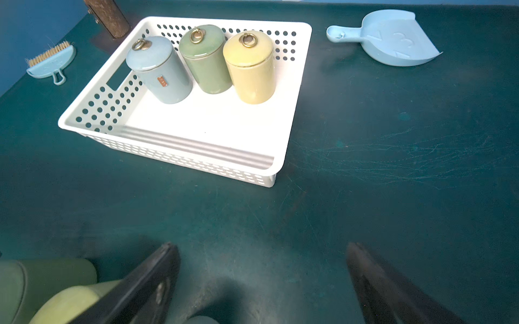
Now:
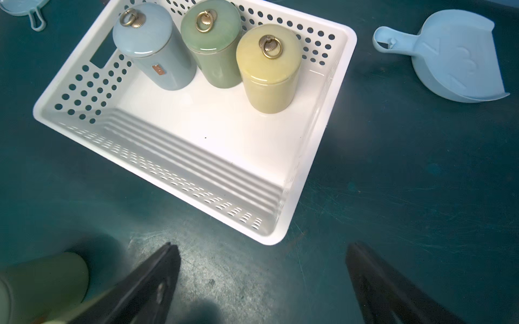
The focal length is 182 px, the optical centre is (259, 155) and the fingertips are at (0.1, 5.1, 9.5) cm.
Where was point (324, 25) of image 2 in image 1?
[286, 26]
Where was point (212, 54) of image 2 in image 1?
[204, 59]
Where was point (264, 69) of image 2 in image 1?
[245, 55]
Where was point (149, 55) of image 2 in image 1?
[154, 68]
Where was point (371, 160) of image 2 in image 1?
[350, 120]
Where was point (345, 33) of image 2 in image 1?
[302, 27]
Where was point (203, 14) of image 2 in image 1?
[195, 31]
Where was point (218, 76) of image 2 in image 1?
[210, 79]
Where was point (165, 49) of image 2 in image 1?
[167, 64]
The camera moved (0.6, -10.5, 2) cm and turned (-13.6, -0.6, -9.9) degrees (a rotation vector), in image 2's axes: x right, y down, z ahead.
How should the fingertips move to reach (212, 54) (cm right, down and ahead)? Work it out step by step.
Same point in image 1: (204, 59)
Lens distortion: small
Corrected for the turn = (204, 59) rotated by (13.6, 0.6, 9.9) degrees = (221, -15)
Parallax in y = -15 - 54 = -69 px
Pixels from centre = -15 - 155 = -170 px
Depth = (focal length * move down - pixels from centre * move ahead) / parallax = (182 * (-10.5) - (-170) * 2) / (-69) = (-1911 - (-340)) / (-69) = -1571 / (-69) = 22.8 cm
Right of the camera ≈ -5.9 cm
Down from the camera ≈ -11.7 cm
From the fingertips = (right, down, depth) - fingertips = (-5.9, -11.7, 22.8) - (0.1, 5.1, 9.5) = (-6.0, -16.8, 13.3) cm
If I closed now, would that point be between the fingertips? no
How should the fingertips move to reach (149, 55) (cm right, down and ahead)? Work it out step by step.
Same point in image 1: (154, 68)
Lens distortion: small
Corrected for the turn = (154, 68) rotated by (13.6, 0.6, 9.9) degrees = (162, -13)
Parallax in y = -13 - 55 = -68 px
Pixels from centre = -13 - 155 = -168 px
Depth = (focal length * move down - pixels from centre * move ahead) / parallax = (182 * (-10.5) - (-168) * 2) / (-68) = (-1911 - (-336)) / (-68) = -1575 / (-68) = 23.2 cm
Right of the camera ≈ -14.1 cm
Down from the camera ≈ -11.9 cm
From the fingertips = (right, down, depth) - fingertips = (-14.1, -11.9, 23.2) - (0.1, 5.1, 9.5) = (-14.2, -17.0, 13.7) cm
If I closed now, would that point be between the fingertips? no
